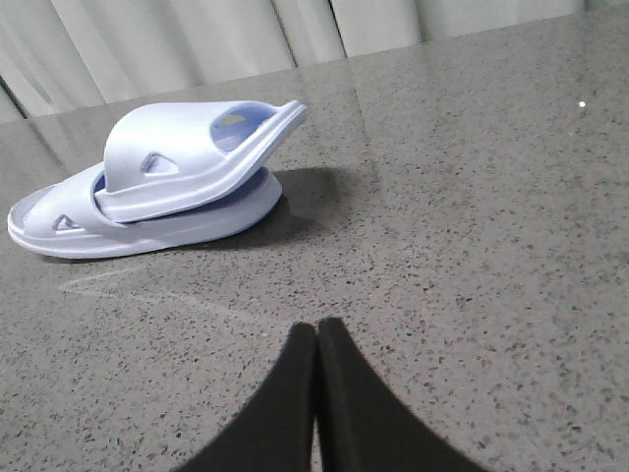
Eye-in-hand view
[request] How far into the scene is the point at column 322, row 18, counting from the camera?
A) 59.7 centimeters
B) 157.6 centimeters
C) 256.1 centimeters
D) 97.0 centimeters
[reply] A
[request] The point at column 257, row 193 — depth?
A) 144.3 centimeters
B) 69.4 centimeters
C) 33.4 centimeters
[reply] C
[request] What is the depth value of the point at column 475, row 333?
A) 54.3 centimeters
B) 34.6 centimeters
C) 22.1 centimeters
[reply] C
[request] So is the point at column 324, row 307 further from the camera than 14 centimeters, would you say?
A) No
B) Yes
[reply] B
